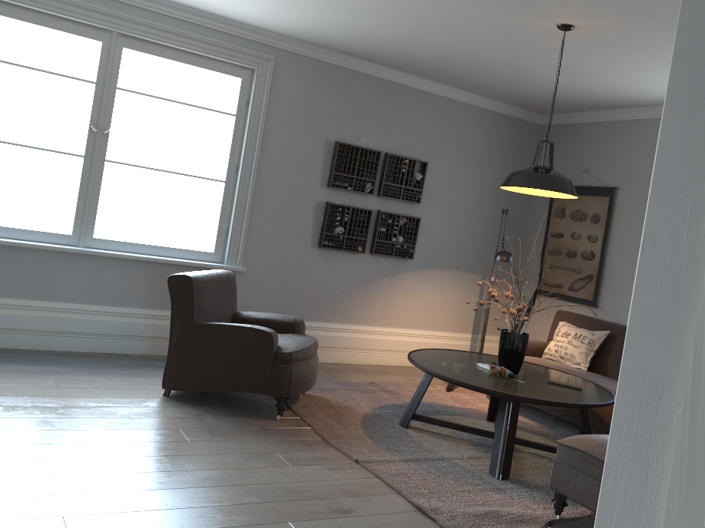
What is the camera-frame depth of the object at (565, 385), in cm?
425.2
